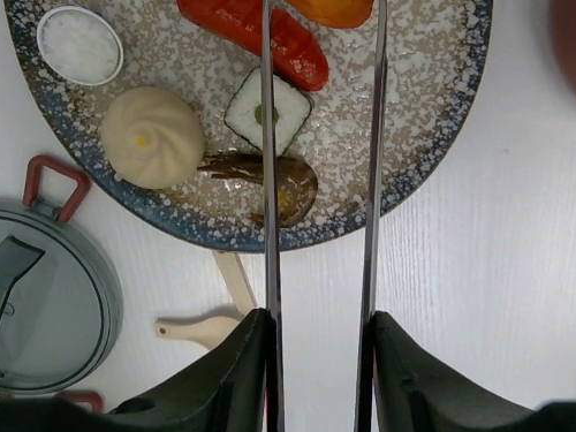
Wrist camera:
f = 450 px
Prompt: Does the width of the food at [152, 139] exceed 4.5 cm? (Y/N)
Response: Y.

Prompt: How far off is the speckled plate at [439, 19] from the food at [152, 139]?
Response: Roughly 18 cm.

Prompt: What depth would a depth sensor at the camera report for the speckled plate?
Response: Roughly 27 cm.

